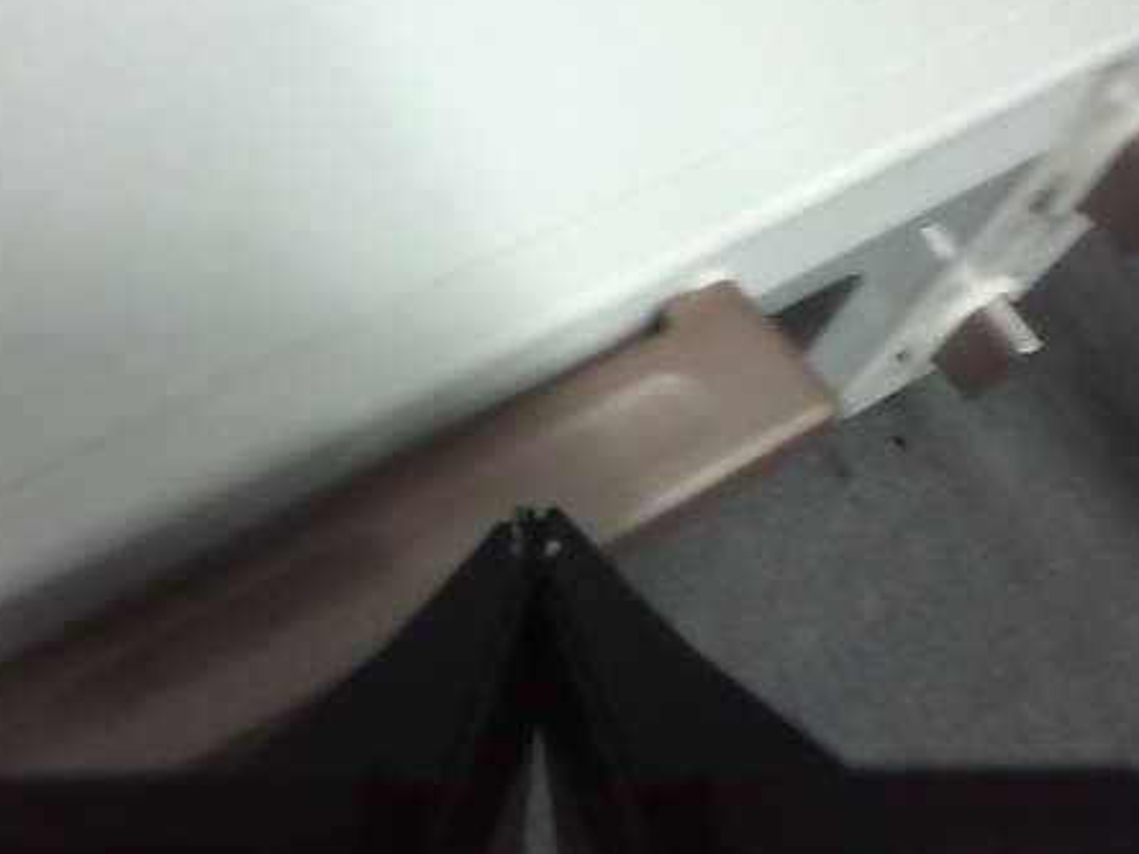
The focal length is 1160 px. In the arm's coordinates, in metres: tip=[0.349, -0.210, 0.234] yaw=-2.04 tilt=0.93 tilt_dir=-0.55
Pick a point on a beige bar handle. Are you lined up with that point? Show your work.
Beige bar handle: at (463, 519)
Spot straight below the gripper: (532, 635)
Error right in the picture ≈ -0.009 m
Error up in the picture ≈ 0.019 m
Picture right, in the arm's axes = (cos(yaw), sin(yaw)) = (cos(-2.04), sin(-2.04)) = (-0.452, -0.892)
Picture up, in the arm's axes = (-sin(yaw), cos(yaw)) = (0.892, -0.452)
Move = error right × picture right + error up × picture up = -0.009 × (-0.452, -0.892) + 0.019 × (0.892, -0.452) = (0.021, -0.001) m
Goal = tip + move = (0.349, -0.210) + (0.021, -0.001) = (0.370, -0.211) m
Distance to move = √(0.021² + (-0.001)²) = 0.021 m
Lined up (within 0.02 m)? 0.021 ≥ 0.02, so no
